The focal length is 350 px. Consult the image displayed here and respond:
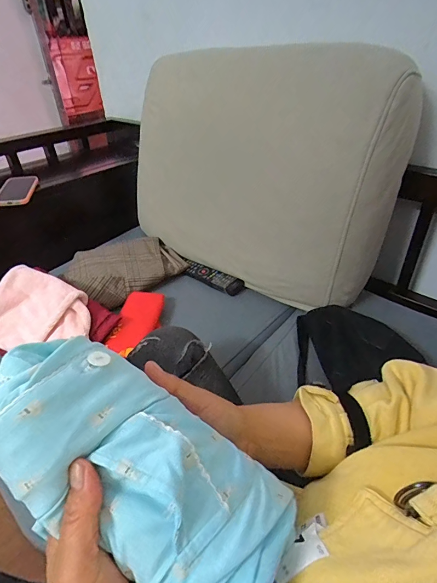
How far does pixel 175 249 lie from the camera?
3.354 feet

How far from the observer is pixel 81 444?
213mm

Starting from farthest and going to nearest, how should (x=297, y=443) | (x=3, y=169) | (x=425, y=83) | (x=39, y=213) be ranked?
(x=3, y=169)
(x=39, y=213)
(x=425, y=83)
(x=297, y=443)

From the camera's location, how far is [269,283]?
0.819 m

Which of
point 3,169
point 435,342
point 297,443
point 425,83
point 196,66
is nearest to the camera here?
point 297,443

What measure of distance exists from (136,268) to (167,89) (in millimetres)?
461

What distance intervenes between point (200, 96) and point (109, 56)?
734 millimetres

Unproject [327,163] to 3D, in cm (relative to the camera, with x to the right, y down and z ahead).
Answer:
(19.5, -22.9, 62.6)

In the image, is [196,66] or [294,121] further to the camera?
[196,66]

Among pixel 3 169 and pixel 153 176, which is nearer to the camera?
pixel 153 176

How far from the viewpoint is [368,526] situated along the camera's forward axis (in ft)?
0.785

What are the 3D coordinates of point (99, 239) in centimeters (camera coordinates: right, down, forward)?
(-35.5, -15.4, 104.5)

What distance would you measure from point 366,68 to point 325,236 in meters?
0.279

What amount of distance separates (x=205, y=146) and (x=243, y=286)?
35.8 centimetres

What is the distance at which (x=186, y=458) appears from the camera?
224 mm

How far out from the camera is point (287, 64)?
684 mm

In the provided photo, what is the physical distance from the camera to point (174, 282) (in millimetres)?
917

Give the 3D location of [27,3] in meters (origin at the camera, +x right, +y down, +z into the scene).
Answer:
(-1.147, -1.728, 2.099)

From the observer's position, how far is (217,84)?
822mm

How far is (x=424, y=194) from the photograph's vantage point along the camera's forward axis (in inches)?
28.09

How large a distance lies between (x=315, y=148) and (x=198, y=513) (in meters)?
0.606

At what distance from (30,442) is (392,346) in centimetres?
60.6

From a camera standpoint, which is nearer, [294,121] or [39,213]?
[294,121]
